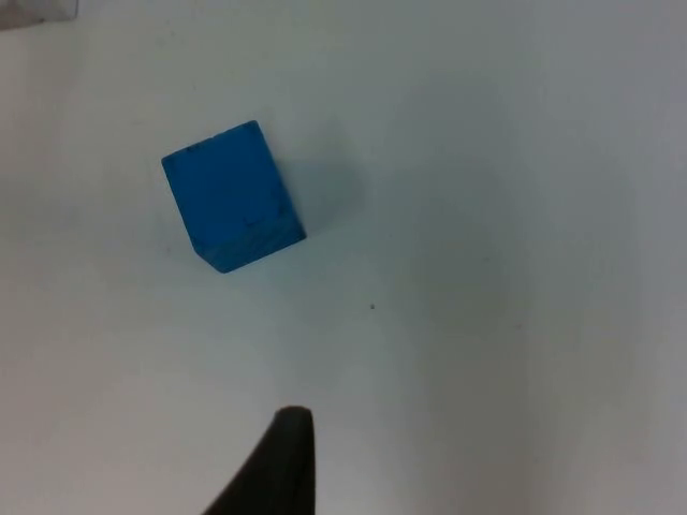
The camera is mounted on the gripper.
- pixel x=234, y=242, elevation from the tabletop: 0.04 m
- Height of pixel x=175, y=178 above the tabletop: 0.05 m
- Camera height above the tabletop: 0.33 m
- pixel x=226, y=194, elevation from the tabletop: 0.05 m
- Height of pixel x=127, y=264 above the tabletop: 0.00 m
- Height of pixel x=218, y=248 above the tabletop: 0.04 m
